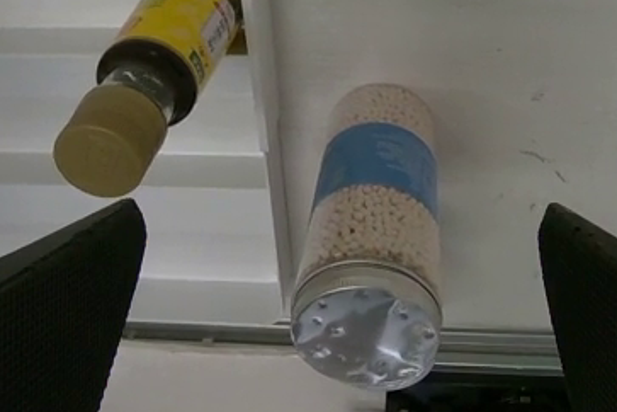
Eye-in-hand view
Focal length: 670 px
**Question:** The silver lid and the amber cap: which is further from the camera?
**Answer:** the silver lid

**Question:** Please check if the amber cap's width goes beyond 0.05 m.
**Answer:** no

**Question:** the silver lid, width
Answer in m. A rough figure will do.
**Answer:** 0.06 m

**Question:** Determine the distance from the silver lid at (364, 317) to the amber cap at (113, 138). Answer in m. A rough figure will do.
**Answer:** 0.11 m

